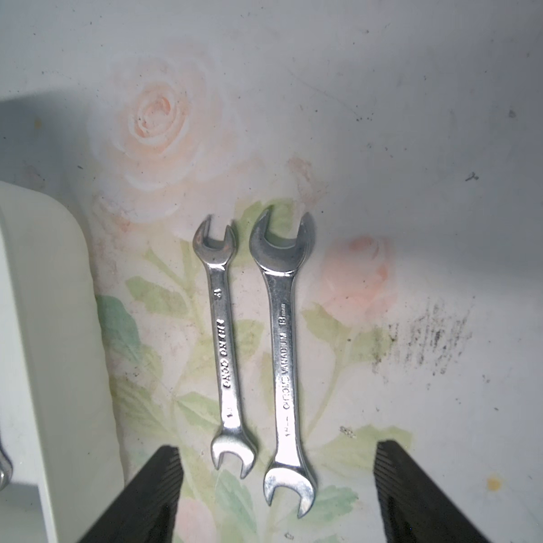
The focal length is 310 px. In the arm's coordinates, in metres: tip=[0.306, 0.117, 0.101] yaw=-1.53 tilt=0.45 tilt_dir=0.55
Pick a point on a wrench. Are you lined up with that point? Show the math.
Wrench: at (279, 261)
Spot straight below the gripper: (304, 358)
Error right in the image: about -0.016 m
Error up in the image: about 0.054 m
Image right, in the arm's axes = (cos(yaw), sin(yaw)) = (cos(-1.53), sin(-1.53)) = (0.041, -0.999)
Image up, in the arm's axes = (-sin(yaw), cos(yaw)) = (0.999, 0.041)
Move = error right * image right + error up * image up = -0.016 * (0.041, -0.999) + 0.054 * (0.999, 0.041) = (0.053, 0.018) m
Goal = tip + move = (0.306, 0.117) + (0.053, 0.018) = (0.359, 0.135) m
Length of the move = sqrt(0.053^2 + 0.018^2) = 0.056 m
Lined up (within 0.02 m)? 0.056 >= 0.02, so no
